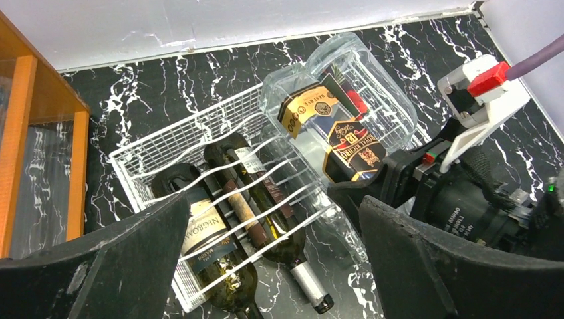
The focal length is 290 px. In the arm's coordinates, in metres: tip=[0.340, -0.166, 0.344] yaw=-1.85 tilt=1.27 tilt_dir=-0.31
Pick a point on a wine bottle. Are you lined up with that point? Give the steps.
Wine bottle: at (251, 202)
Going straight down, the gripper lands at: (252, 253)
Error right in the picture ≈ -0.005 m
Error up in the picture ≈ 0.063 m
Picture right, in the arm's axes = (cos(yaw), sin(yaw)) = (cos(-1.85), sin(-1.85)) = (-0.276, -0.961)
Picture up, in the arm's axes = (-sin(yaw), cos(yaw)) = (0.961, -0.276)
Move = error right × picture right + error up × picture up = -0.005 × (-0.276, -0.961) + 0.063 × (0.961, -0.276) = (0.062, -0.013) m
Target = tip + move = (0.340, -0.166) + (0.062, -0.013) = (0.402, -0.179) m
Distance to move = √(0.062² + (-0.013)²) = 0.063 m
Lined up (within 0.02 m)? 0.063 ≥ 0.02, so no
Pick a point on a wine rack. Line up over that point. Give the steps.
Wine rack: at (214, 126)
Going straight down, the gripper lands at: (252, 253)
Error right in the picture ≈ -0.076 m
Error up in the picture ≈ 0.223 m
Picture right, in the arm's axes = (cos(yaw), sin(yaw)) = (cos(-1.85), sin(-1.85)) = (-0.276, -0.961)
Picture up, in the arm's axes = (-sin(yaw), cos(yaw)) = (0.961, -0.276)
Move = error right × picture right + error up × picture up = -0.076 × (-0.276, -0.961) + 0.223 × (0.961, -0.276) = (0.235, 0.011) m
Target = tip + move = (0.340, -0.166) + (0.235, 0.011) = (0.575, -0.155) m
Distance to move = √(0.235² + 0.011²) = 0.235 m
Lined up to begin with (within 0.02 m)? 0.235 ≥ 0.02, so no
